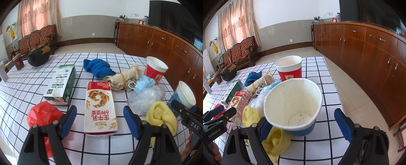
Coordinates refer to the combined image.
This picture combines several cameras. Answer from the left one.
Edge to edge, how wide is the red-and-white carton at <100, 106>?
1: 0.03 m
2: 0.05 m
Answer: 2
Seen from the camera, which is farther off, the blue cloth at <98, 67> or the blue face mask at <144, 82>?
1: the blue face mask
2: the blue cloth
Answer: 2
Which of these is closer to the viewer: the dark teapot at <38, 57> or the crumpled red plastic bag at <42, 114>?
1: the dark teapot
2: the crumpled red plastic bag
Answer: 2
